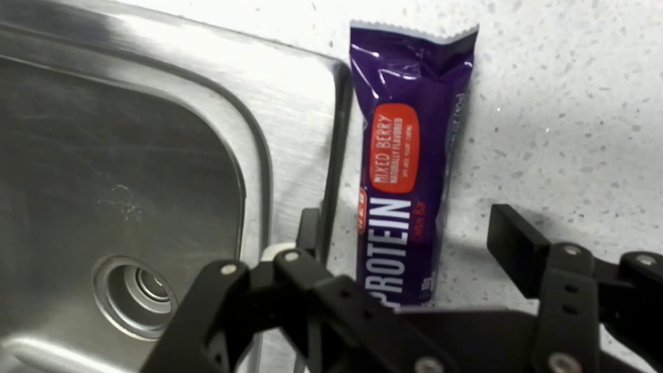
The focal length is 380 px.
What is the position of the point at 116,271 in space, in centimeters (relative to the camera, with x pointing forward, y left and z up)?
(44.8, 25.5, -10.0)

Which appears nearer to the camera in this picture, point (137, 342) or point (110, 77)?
point (110, 77)

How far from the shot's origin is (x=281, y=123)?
168 mm

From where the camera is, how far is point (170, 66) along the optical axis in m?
0.169

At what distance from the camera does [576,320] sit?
85mm

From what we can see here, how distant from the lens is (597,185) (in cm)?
15.5

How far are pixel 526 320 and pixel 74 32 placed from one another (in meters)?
0.212

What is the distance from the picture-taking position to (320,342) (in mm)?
103

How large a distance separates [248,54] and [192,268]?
301 mm

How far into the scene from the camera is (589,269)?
4.43 inches

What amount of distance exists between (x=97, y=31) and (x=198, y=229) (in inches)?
9.21

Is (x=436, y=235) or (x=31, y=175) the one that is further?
(x=31, y=175)

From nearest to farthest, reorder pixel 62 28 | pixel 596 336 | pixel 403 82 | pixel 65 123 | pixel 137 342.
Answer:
pixel 596 336 < pixel 403 82 < pixel 62 28 < pixel 65 123 < pixel 137 342

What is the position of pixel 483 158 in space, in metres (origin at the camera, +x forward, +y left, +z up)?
(0.161, -0.064, 0.012)

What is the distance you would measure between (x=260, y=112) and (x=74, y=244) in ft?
1.237

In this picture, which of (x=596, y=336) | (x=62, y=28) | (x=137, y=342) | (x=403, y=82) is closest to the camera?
(x=596, y=336)

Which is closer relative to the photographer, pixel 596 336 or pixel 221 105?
pixel 596 336

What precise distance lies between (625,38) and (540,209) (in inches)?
2.75

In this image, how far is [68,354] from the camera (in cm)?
48.5

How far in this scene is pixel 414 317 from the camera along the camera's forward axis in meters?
0.096

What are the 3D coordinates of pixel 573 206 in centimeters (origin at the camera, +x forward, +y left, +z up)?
(16.0, -10.1, -0.9)

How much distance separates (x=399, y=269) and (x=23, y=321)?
54.5cm

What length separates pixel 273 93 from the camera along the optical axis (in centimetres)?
16.3
